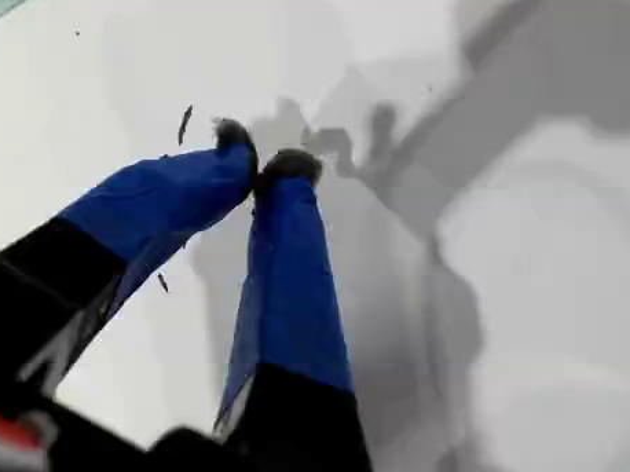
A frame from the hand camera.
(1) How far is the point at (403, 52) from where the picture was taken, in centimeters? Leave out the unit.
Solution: 15.5
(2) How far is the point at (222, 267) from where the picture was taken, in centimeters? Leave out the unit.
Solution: 19.8
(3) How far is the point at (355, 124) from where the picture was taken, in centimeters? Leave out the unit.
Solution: 16.4
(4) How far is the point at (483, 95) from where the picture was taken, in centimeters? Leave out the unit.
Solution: 15.1
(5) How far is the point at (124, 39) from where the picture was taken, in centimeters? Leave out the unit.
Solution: 18.5
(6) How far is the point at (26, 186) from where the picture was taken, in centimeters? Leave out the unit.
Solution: 21.7
